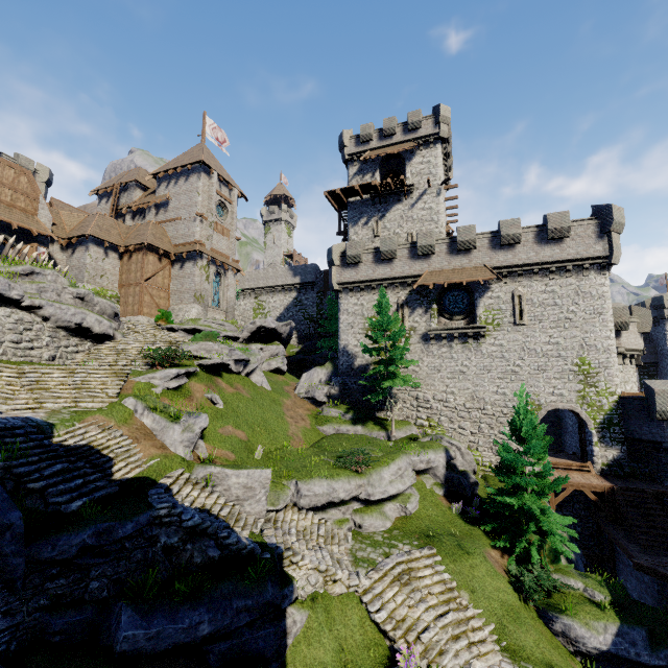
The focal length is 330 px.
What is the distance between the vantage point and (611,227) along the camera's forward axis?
22234 mm

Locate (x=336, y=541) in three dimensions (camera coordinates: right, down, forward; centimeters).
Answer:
(11, 891, 1436)

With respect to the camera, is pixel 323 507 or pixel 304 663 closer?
pixel 304 663

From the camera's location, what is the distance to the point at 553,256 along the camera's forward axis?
77.6 ft

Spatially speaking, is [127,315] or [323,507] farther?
[127,315]

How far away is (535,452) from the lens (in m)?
15.7

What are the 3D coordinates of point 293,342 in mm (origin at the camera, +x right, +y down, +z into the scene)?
(-5429, 1199, 45125)

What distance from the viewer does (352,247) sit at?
1129 inches

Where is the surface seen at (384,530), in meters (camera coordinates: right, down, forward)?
(2.43, 9.43, 16.02)

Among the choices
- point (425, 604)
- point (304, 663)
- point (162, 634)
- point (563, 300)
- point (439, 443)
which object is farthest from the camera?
point (563, 300)

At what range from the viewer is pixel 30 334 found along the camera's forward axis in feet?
55.8

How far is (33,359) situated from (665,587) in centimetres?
3129

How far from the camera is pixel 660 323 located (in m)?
47.4

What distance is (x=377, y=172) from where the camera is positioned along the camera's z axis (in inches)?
1394

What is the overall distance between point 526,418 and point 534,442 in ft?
4.18

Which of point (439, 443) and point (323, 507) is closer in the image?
point (323, 507)

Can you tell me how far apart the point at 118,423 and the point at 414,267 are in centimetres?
2232

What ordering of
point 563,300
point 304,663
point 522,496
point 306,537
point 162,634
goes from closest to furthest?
1. point 162,634
2. point 304,663
3. point 306,537
4. point 522,496
5. point 563,300

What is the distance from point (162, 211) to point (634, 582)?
44522 mm

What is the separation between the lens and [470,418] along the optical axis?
2427 cm

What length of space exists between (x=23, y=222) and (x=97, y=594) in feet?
85.9

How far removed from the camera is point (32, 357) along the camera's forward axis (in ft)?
55.8

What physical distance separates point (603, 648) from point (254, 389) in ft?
68.9
